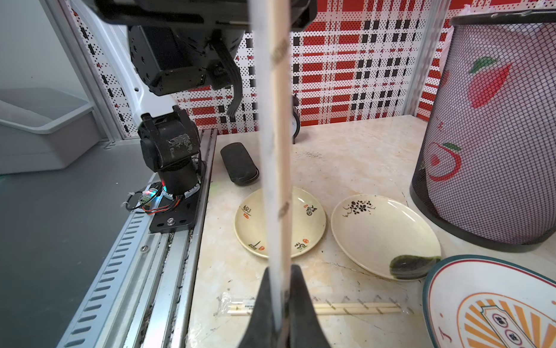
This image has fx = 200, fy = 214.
Checking: how far is the spot at 309,58 from my camera right now? Answer in a sentence.
The distance between the lens and the spot at 309,58 is 62.8cm.
Checking: how far is the spot at 97,318 from my camera right now? Answer in a sentence.
The distance between the lens and the spot at 97,318 is 23.5cm.
Checking: how far is the spot at 94,237 from my camera right now? Answer in a sentence.
The distance between the lens and the spot at 94,237 is 32.7cm.
Checking: how far is the spot at 62,245 from my camera right now? Answer in a sentence.
The distance between the lens and the spot at 62,245 is 31.6cm.
